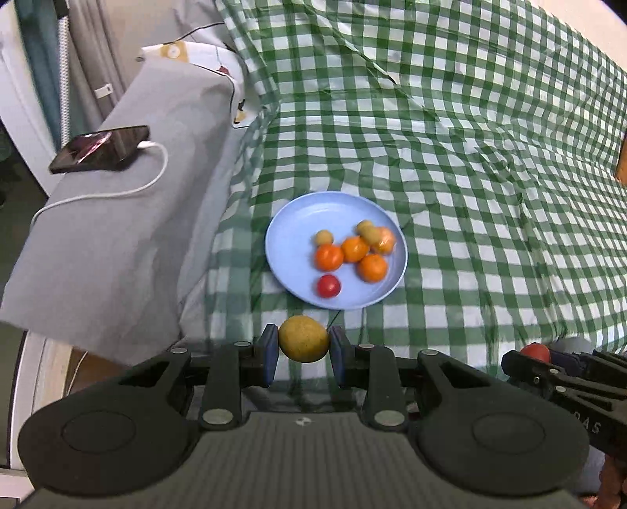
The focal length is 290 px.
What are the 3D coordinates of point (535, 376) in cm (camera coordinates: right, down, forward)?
(24.1, 12.1, 21.7)

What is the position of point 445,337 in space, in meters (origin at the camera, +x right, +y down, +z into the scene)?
(0.189, 0.103, 0.352)

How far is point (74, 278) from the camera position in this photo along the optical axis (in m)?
0.217

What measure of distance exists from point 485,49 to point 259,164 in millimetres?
652

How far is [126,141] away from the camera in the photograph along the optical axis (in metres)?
0.292

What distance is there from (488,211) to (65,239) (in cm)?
65.6

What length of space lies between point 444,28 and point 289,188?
571mm

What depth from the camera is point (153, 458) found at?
41mm

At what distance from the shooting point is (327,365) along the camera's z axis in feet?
1.106

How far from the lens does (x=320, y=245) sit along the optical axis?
1.315 ft

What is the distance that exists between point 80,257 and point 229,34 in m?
0.544

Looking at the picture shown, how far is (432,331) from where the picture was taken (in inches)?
14.04

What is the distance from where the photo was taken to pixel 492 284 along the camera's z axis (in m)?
0.392

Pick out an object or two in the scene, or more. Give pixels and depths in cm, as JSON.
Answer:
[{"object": "checked cloth", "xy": [470, 176], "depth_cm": 52.0}, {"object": "oranges", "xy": [355, 249], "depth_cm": 38.9}, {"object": "round yellow fruit", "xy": [304, 339], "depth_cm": 13.1}, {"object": "blue plate", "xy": [292, 223], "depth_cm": 42.9}]

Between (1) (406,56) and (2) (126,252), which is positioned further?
(1) (406,56)

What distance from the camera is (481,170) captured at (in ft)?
1.760

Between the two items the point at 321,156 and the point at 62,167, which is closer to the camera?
the point at 62,167
